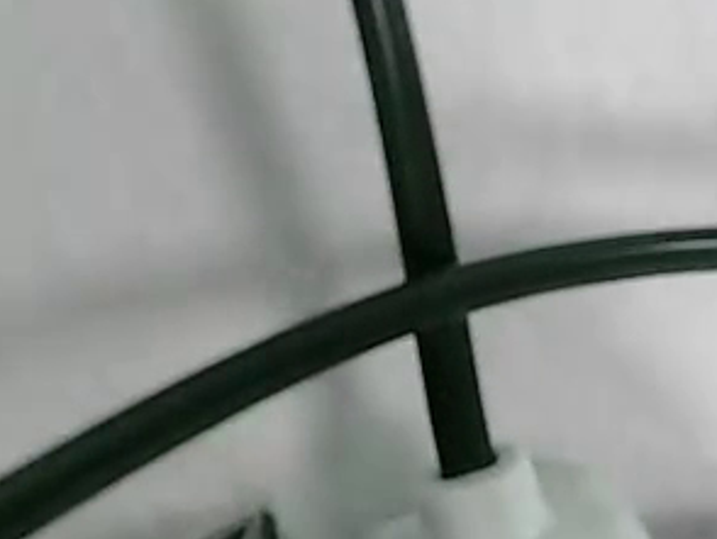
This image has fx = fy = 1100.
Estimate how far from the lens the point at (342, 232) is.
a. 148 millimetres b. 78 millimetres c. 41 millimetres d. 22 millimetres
a
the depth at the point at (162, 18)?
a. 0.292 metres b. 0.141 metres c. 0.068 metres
b
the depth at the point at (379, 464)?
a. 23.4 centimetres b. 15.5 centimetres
b
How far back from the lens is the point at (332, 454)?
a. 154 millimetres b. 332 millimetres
a
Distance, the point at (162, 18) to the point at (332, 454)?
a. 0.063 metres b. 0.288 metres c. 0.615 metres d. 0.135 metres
a
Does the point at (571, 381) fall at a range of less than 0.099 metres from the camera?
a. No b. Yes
a
